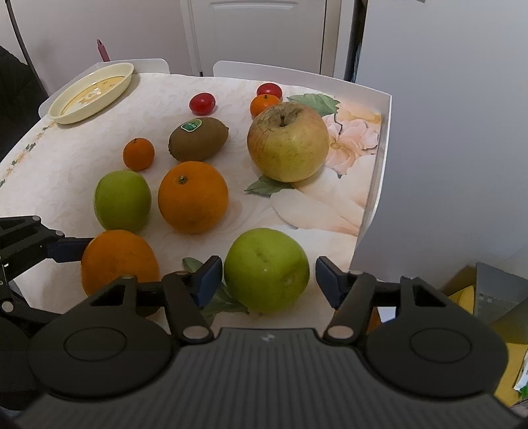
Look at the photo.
(1) Which would a lidar pulse from the camera bounce back from later: the red cherry tomato at (202, 103) or the green apple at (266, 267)?
Solution: the red cherry tomato
(2) If the kiwi is ranked as less distant from the camera than the green apple, is that ranking correct or wrong?
Solution: wrong
